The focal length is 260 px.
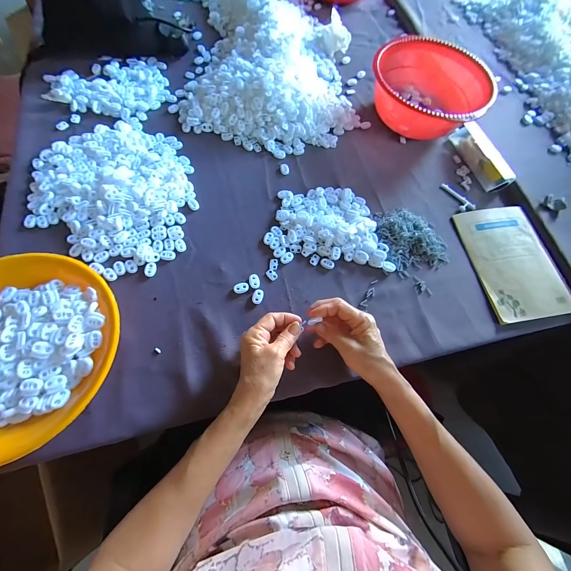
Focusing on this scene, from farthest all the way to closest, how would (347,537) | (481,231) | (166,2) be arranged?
(166,2)
(481,231)
(347,537)

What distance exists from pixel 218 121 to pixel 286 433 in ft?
1.827

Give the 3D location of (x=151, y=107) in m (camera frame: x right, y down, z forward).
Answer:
(-0.271, -0.361, 0.524)

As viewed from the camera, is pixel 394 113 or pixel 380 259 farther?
pixel 394 113

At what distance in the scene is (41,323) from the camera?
32.5cm

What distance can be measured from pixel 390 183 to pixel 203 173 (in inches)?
13.96

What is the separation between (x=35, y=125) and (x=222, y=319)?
1.711 ft

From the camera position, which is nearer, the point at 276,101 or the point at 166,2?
the point at 276,101

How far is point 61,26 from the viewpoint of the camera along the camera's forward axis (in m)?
0.527

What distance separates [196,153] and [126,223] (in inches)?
7.55

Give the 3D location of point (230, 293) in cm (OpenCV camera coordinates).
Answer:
(-8.4, 1.2, 39.2)

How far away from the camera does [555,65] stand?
656mm

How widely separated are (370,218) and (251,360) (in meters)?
0.332

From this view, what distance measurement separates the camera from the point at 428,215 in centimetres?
48.1

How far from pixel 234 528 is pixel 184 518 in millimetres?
55

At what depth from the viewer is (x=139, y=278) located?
388 mm

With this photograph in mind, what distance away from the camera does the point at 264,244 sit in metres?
0.426

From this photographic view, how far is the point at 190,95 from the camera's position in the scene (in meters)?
0.524

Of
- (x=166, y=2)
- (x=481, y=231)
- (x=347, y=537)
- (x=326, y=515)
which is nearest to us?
(x=347, y=537)

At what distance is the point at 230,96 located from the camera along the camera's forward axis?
1.652 ft

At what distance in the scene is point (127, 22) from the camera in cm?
52.2

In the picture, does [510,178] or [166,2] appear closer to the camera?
[510,178]

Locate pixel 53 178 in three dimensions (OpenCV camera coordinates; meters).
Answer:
(-0.386, -0.178, 0.431)
